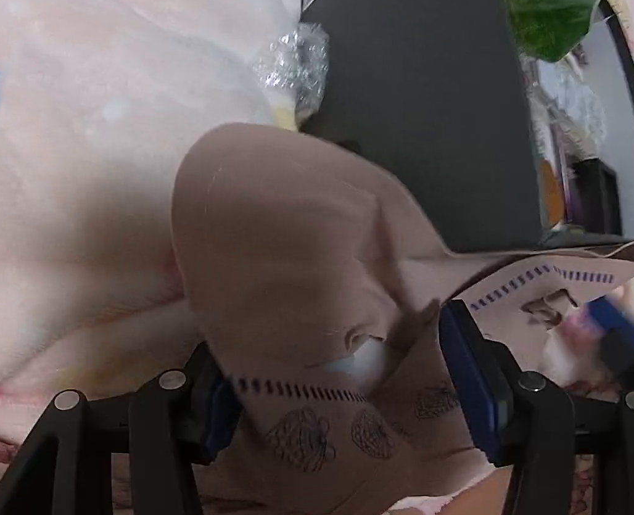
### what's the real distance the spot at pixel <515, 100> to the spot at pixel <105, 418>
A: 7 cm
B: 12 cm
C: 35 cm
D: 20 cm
B

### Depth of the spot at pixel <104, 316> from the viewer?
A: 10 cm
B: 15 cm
A

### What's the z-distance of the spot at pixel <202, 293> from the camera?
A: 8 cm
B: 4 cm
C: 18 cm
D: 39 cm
A

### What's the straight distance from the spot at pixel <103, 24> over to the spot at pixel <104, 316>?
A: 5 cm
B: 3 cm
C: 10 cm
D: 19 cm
C

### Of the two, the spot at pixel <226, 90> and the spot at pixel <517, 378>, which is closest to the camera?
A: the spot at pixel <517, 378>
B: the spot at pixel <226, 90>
A

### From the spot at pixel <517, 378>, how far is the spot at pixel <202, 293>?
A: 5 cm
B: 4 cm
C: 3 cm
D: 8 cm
D

